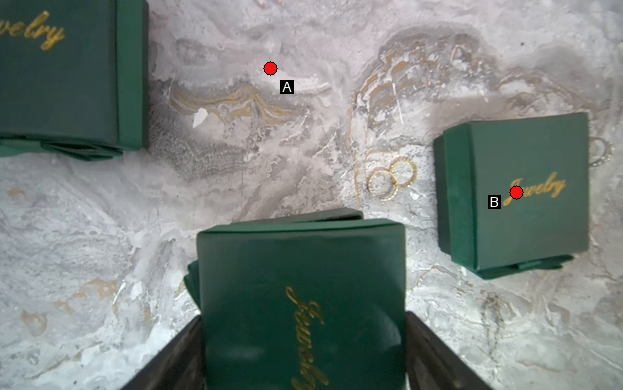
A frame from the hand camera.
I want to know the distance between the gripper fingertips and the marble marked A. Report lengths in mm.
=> Approx. 140 mm
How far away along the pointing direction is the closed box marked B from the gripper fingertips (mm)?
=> Approx. 56 mm
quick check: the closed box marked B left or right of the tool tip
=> Right
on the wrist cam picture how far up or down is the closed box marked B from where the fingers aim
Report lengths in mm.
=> 32 mm up
